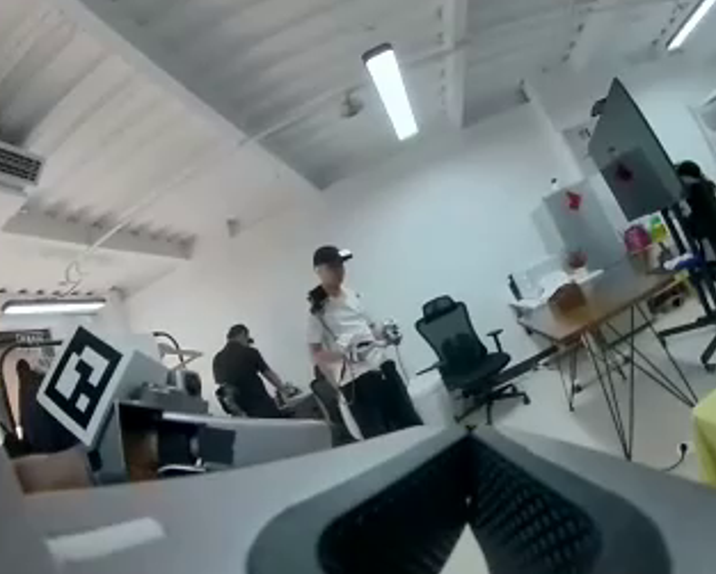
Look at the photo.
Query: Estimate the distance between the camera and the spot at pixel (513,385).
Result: roughly 2.88 m
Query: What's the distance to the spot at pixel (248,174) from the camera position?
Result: roughly 3.36 m
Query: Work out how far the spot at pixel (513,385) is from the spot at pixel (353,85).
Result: roughly 2.85 m
